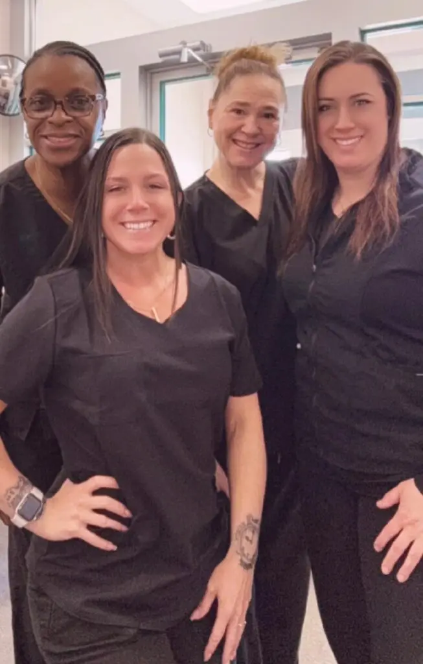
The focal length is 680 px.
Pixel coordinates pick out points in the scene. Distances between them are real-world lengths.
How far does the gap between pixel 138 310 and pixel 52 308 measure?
14 centimetres

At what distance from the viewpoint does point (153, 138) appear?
1.20 m

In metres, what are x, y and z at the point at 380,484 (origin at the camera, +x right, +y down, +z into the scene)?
(0.30, 0.27, 1.21)

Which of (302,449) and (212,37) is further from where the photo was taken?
(212,37)

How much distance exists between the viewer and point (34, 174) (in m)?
1.48

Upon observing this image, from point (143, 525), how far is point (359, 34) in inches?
96.9

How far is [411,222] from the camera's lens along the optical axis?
120cm

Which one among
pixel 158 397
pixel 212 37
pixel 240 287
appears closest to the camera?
pixel 158 397

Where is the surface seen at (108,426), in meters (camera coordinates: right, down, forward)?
(-0.16, 0.15, 1.07)

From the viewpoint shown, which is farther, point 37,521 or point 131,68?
point 131,68

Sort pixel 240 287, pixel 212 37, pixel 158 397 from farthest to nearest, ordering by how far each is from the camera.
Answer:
pixel 212 37 > pixel 240 287 > pixel 158 397

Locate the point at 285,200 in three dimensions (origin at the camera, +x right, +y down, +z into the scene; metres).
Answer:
(0.18, -0.32, 1.64)

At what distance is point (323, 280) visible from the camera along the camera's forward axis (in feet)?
4.16

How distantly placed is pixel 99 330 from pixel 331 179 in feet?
2.09

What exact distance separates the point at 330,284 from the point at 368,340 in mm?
126

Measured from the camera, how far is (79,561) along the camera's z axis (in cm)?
112

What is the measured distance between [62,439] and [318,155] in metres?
0.77

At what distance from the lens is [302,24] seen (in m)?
2.96

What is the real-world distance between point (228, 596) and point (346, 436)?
35 cm

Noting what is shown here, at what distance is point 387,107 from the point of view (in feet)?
4.32

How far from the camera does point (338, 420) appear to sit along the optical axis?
1.25 meters

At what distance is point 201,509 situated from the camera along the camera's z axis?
1.15m

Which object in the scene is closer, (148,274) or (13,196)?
(148,274)
